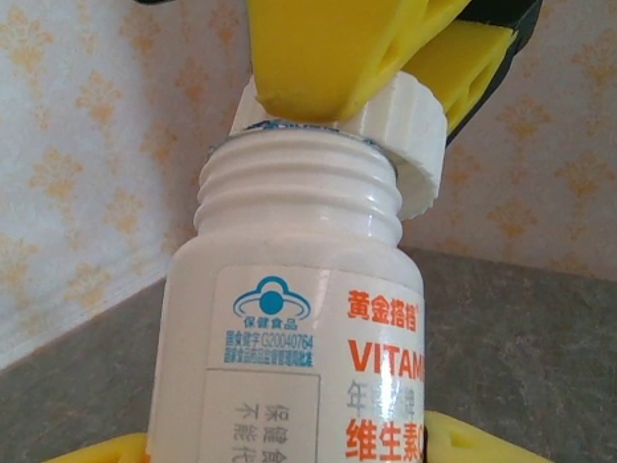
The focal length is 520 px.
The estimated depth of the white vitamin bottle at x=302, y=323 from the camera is 6.6 cm.
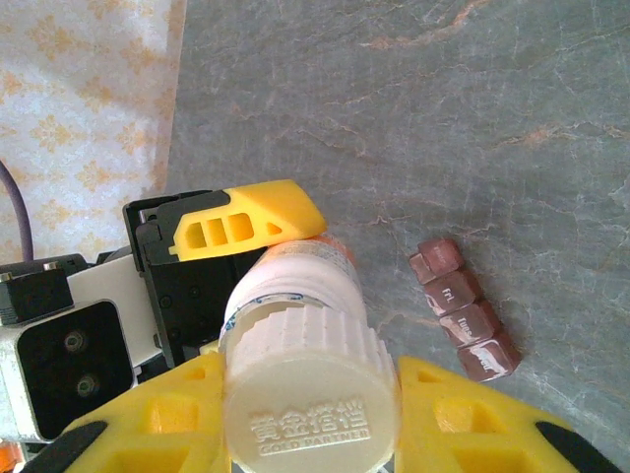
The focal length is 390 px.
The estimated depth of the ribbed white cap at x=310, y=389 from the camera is 7.5 cm.
